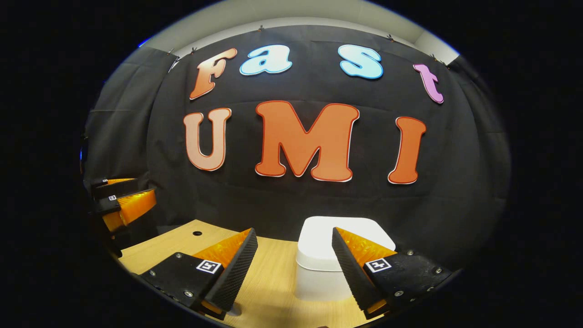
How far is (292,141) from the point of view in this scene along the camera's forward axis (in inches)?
19.84

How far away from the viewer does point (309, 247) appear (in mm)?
243

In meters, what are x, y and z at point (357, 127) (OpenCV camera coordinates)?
(0.237, -0.167, 0.474)

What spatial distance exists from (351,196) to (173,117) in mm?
966

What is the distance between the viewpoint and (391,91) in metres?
0.428

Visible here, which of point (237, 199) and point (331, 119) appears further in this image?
point (237, 199)

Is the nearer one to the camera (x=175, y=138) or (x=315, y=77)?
(x=315, y=77)

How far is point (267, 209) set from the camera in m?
0.600

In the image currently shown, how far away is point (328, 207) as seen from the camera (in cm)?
56.4

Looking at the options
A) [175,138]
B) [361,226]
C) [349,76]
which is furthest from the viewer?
[175,138]

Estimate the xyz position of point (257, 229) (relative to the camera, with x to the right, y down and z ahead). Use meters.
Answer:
(-0.171, 0.339, 0.633)

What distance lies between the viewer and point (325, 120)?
476mm

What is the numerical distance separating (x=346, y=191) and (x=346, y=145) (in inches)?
7.79

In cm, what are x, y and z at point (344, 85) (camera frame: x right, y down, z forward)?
(20.0, -36.1, 45.3)

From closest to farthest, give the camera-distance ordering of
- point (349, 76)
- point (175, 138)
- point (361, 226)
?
point (361, 226), point (349, 76), point (175, 138)

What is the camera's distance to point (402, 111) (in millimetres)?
436

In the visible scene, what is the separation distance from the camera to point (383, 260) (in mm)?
62

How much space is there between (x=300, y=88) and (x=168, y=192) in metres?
0.853

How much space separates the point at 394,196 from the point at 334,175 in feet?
0.993

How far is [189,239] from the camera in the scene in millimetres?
479

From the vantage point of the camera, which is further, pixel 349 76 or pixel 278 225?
pixel 278 225

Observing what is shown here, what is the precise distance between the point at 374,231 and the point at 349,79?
60.0 centimetres

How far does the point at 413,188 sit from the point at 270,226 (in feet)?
2.267
